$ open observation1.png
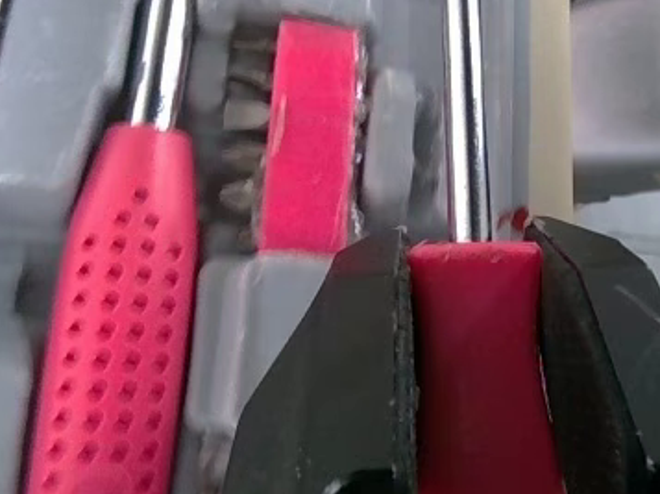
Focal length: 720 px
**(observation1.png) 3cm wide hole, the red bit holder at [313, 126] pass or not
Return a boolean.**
True

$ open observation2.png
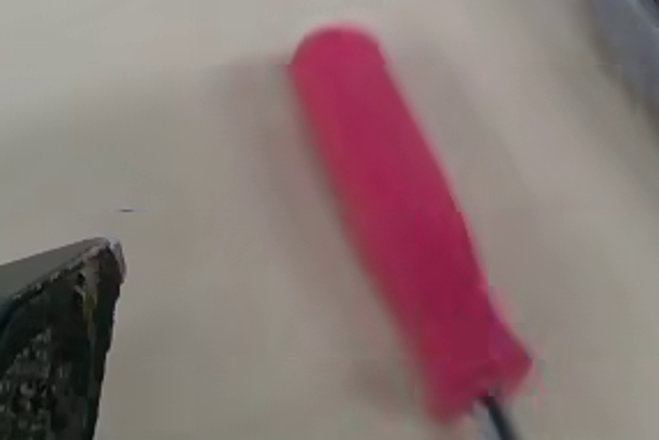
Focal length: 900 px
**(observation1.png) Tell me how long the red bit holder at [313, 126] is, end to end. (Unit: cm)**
4.3

